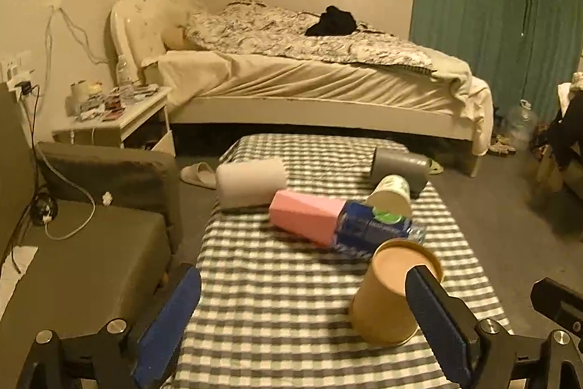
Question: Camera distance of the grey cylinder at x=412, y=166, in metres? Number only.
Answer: 0.465

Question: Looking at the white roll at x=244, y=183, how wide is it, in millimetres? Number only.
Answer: 65

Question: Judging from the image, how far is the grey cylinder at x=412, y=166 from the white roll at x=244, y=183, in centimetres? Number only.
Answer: 28.0

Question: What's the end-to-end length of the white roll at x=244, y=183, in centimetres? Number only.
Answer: 10.0

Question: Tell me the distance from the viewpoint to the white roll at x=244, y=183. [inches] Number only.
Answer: 15.7

